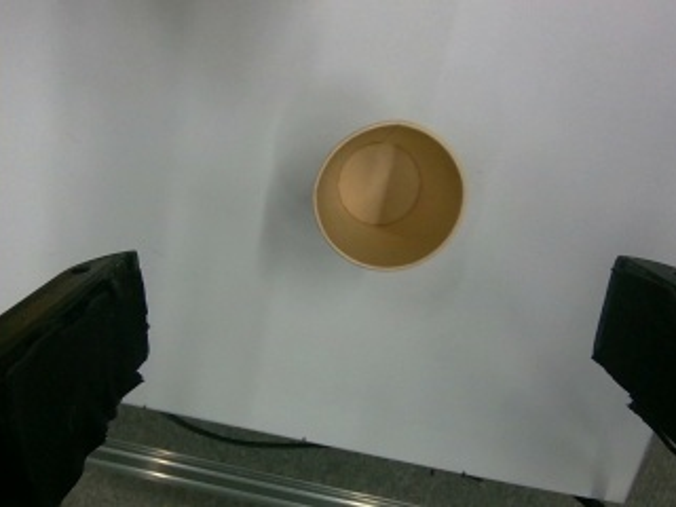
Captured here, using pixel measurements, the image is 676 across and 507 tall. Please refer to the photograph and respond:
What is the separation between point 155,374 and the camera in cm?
33.6

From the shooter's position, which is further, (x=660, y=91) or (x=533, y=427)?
(x=533, y=427)

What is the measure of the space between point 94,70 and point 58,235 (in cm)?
11.4

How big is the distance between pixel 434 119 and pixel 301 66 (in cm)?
9.0

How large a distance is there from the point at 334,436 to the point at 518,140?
0.249 m

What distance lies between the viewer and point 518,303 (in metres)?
0.323

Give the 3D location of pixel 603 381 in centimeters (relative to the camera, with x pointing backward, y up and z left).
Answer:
(-33.7, -9.3, -19.3)

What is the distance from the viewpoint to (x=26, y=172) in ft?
0.987

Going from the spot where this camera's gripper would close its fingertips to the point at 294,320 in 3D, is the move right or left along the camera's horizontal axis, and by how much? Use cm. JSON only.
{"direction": "left", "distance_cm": 3.8}

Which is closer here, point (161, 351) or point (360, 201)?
point (360, 201)

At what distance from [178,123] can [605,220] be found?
0.946ft

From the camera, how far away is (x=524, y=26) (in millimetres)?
279

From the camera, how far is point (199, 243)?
31.2 cm

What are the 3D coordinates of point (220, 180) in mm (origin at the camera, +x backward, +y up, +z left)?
(-302, 48, 78)

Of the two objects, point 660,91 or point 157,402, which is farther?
point 157,402

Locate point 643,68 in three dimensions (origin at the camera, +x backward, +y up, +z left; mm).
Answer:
(-285, 114, -188)

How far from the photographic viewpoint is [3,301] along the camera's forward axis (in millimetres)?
323

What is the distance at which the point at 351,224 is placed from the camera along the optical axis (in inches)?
11.30

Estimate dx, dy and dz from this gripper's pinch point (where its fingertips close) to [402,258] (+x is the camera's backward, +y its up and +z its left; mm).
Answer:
(-131, 5, -27)

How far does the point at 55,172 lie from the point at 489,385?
1.108 ft

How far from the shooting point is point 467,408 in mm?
343

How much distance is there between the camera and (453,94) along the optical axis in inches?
11.37

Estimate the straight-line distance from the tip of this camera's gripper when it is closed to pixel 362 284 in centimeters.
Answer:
20.6

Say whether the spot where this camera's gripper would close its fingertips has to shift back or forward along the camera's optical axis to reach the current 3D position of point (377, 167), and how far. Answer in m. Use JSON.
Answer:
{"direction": "forward", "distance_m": 0.185}

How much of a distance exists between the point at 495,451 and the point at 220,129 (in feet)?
1.012
